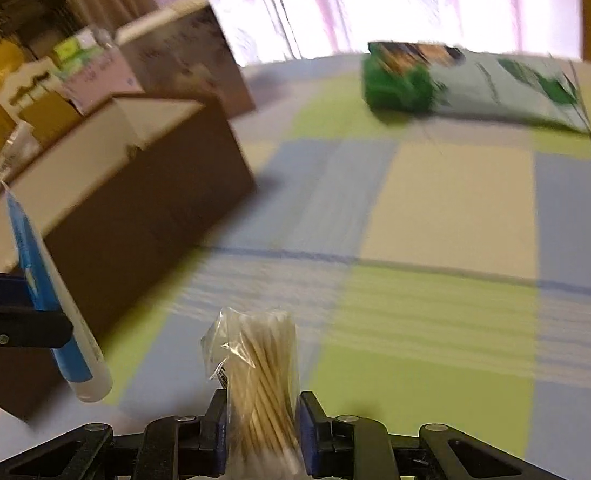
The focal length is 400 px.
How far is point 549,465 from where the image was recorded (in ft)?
0.570

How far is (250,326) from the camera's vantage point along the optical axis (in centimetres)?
14.3

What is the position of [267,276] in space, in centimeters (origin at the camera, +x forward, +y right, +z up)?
(33.9, -2.3, -3.0)

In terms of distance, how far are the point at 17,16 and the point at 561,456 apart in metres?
2.235

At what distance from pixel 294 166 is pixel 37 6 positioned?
1973 mm

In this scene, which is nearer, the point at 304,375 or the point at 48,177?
the point at 304,375

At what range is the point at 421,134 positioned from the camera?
42.3 cm

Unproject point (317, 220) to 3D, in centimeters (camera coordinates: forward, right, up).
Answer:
(37.1, 2.1, 1.9)

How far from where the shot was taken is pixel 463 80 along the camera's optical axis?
396 millimetres

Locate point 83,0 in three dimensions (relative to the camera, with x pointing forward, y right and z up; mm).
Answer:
(1573, -1013, 1267)

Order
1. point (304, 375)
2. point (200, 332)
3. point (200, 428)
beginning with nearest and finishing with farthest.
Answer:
point (200, 428)
point (304, 375)
point (200, 332)

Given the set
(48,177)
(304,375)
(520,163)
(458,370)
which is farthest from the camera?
(48,177)

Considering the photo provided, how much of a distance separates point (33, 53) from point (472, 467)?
2.134 meters

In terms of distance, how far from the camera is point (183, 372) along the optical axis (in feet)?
0.955

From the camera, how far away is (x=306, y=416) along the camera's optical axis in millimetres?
107

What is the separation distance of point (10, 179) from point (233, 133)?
30.5 cm

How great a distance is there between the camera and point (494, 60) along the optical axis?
0.416m

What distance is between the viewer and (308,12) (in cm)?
138.4

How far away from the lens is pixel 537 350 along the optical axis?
22.7 cm

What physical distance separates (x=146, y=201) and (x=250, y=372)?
0.809 feet

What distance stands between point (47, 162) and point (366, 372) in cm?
46.8

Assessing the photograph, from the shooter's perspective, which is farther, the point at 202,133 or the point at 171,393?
the point at 202,133

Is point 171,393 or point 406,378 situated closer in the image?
point 406,378
